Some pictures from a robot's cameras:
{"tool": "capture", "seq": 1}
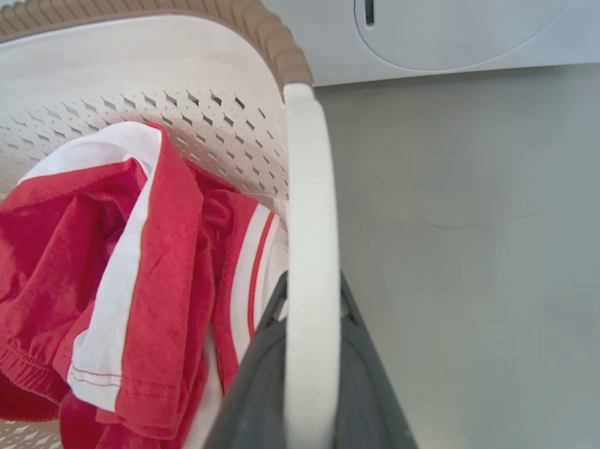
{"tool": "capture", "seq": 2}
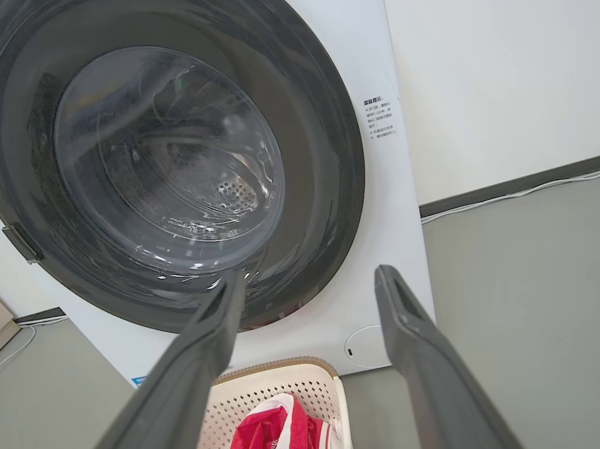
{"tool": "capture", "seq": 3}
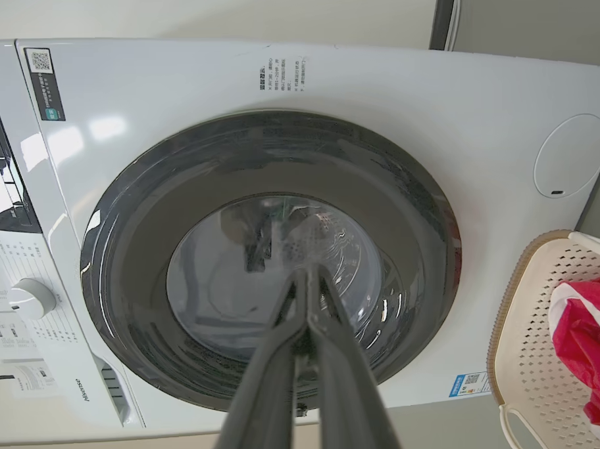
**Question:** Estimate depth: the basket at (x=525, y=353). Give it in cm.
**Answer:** 49.0 centimeters.

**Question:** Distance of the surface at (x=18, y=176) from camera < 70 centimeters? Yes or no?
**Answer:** Yes.

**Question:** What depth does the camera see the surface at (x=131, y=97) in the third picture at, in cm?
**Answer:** 35.9 centimeters.

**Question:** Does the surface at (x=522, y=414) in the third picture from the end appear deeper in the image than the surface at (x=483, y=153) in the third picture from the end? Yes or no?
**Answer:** No.

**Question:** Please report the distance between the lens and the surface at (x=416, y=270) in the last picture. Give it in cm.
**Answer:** 44.5 centimeters.

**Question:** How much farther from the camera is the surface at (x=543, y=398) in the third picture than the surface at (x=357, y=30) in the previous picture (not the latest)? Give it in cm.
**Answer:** 10.0 centimeters.

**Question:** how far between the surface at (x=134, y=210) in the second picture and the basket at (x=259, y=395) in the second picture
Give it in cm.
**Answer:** 38.0 centimeters.

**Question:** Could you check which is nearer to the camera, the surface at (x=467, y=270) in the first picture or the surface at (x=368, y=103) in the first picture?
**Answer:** The surface at (x=467, y=270) in the first picture.

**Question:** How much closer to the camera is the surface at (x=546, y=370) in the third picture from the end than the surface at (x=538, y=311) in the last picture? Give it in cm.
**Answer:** 27.3 centimeters.

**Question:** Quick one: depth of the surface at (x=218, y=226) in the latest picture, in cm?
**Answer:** 43.8 centimeters.

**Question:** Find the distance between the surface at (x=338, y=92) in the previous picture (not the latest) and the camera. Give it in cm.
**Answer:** 35.7 centimeters.

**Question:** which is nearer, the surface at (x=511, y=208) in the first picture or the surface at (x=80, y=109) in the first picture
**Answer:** The surface at (x=80, y=109) in the first picture.

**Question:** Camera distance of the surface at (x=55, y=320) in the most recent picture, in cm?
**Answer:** 48.6 centimeters.

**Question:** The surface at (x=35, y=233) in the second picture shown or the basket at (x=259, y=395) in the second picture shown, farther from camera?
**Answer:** The basket at (x=259, y=395) in the second picture shown.

